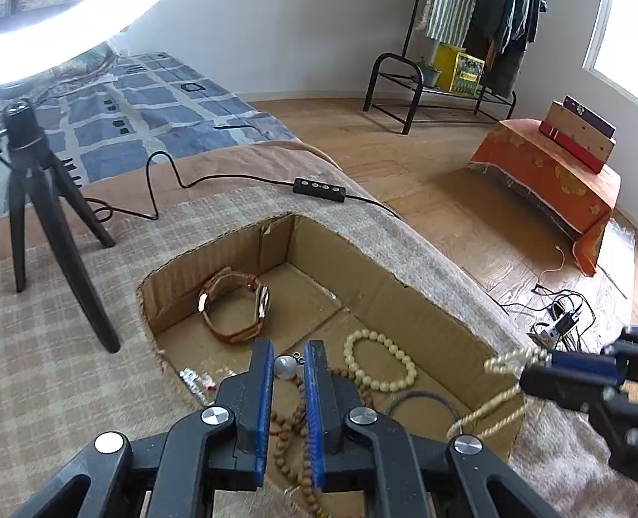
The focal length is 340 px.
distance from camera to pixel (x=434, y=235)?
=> roughly 104.2 cm
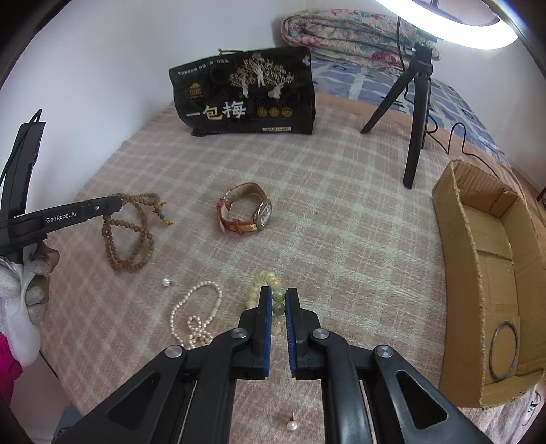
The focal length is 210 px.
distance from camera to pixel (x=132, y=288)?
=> roughly 19.4 cm
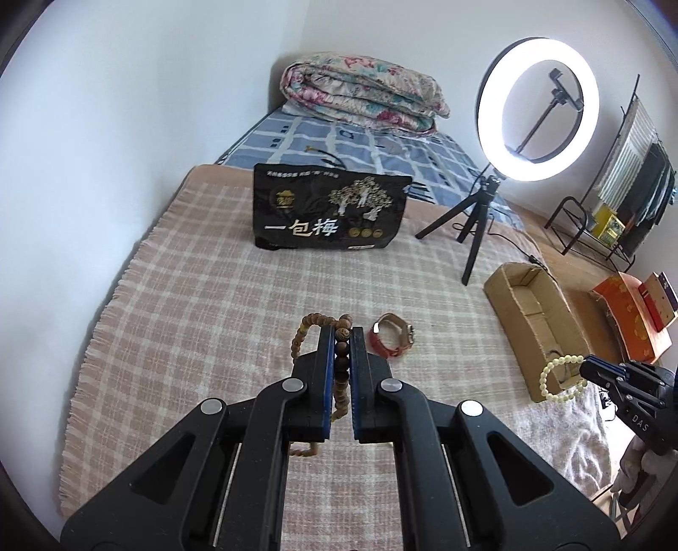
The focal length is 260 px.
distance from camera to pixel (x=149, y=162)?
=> roughly 32.9 cm
